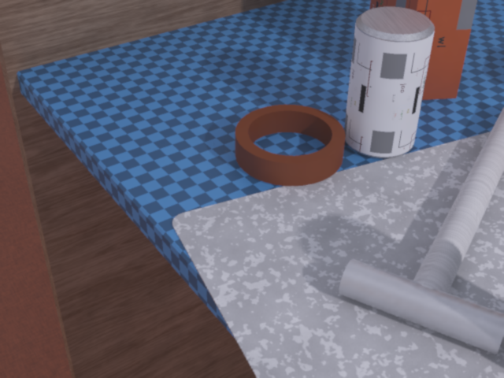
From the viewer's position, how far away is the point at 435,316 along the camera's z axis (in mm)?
454

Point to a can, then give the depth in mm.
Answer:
(387,80), 583 mm

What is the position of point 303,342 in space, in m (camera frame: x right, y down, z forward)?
(0.034, 0.102, 0.460)

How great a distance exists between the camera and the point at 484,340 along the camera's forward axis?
0.44 m

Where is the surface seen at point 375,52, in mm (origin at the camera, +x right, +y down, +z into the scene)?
(102, -113, 573)

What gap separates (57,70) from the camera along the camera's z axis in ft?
2.52

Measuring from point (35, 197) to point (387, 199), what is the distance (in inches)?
18.68

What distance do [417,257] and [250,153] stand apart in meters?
0.17

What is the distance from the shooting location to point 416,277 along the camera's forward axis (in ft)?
1.58

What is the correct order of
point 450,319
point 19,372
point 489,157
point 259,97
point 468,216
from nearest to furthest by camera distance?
1. point 450,319
2. point 468,216
3. point 489,157
4. point 259,97
5. point 19,372

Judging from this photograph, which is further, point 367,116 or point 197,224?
point 367,116

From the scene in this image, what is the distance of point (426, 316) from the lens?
457 mm

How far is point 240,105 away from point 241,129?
9.0 centimetres

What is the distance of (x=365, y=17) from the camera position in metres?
0.59

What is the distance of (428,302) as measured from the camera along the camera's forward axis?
1.500 ft

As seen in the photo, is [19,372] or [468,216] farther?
[19,372]

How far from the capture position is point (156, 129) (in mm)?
673

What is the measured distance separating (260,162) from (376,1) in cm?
30.4
